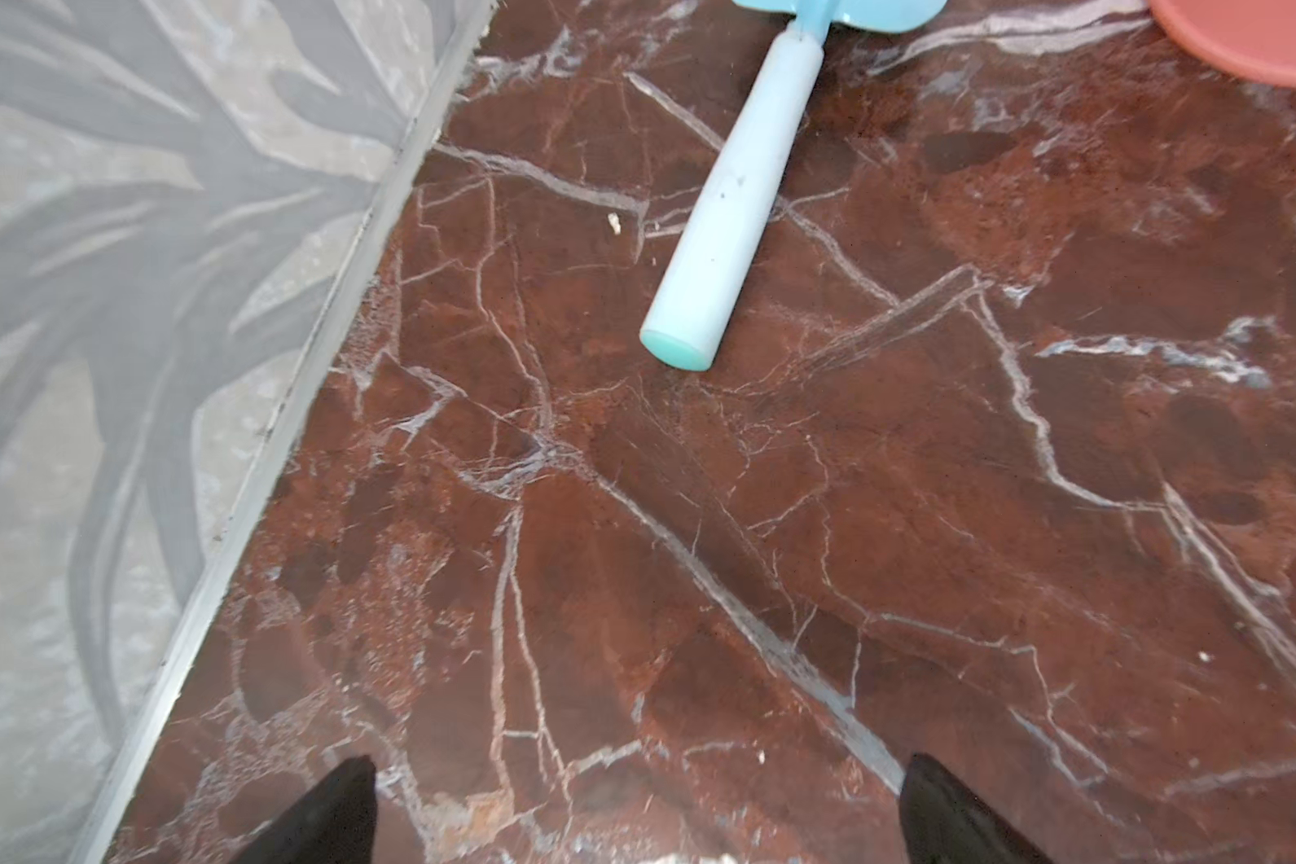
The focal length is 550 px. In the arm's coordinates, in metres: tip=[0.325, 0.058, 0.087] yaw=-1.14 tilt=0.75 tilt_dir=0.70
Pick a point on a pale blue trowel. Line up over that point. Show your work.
Pale blue trowel: at (730, 205)
Spot straight below the gripper: (694, 721)
Error right in the image: about 0.021 m
Error up in the image: about 0.146 m
Image right, in the arm's axes = (cos(yaw), sin(yaw)) = (cos(-1.14), sin(-1.14)) = (0.418, -0.909)
Image up, in the arm's axes = (-sin(yaw), cos(yaw)) = (0.909, 0.418)
Move = error right * image right + error up * image up = 0.021 * (0.418, -0.909) + 0.146 * (0.909, 0.418) = (0.141, 0.042) m
Goal = tip + move = (0.325, 0.058) + (0.141, 0.042) = (0.466, 0.100) m
Distance to move = sqrt(0.141^2 + 0.042^2) = 0.147 m
Already lined up (within 0.02 m)? 0.147 >= 0.02, so no
